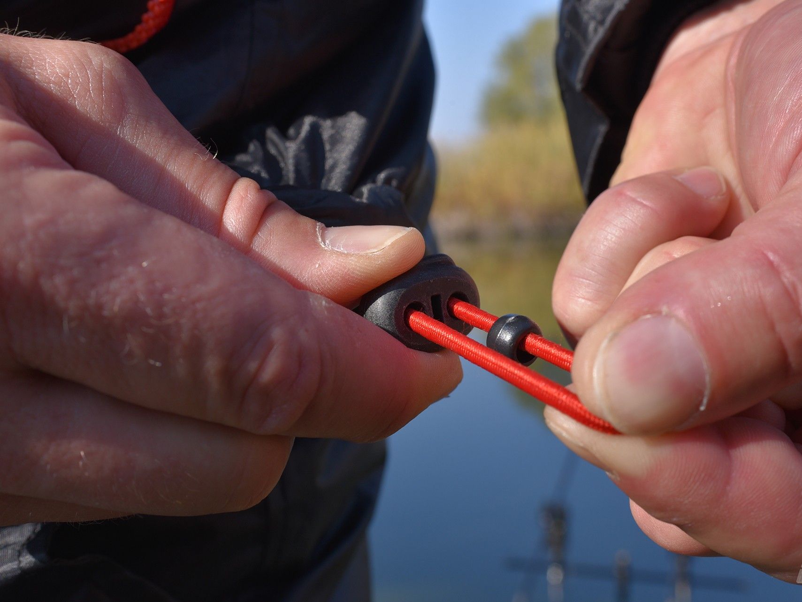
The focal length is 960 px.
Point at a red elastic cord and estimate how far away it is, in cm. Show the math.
Pixel: (506, 369)
Endpoints: (406, 315), (615, 431)
Apparent span = √((615 − 406)² + (431 − 315)²) = 239 px
True span ≈ 3.1 cm
Depth = focal length × true span / apparent span = 960 × 3.1 / 239 = 12.5 cm
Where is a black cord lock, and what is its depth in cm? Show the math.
Pixel: (420, 297)
Endpoints: (367, 319), (472, 279)
Apparent span = √((472 − 367)² + (319 − 279)²) = 112 px
True span ≈ 1.6 cm
Depth = focal length × true span / apparent span = 960 × 1.6 / 112 = 13.7 cm
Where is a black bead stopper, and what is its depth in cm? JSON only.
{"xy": [513, 336], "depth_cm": 13.2}
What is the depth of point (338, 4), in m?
0.164
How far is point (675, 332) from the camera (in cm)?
11.4
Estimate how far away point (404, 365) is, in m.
0.130
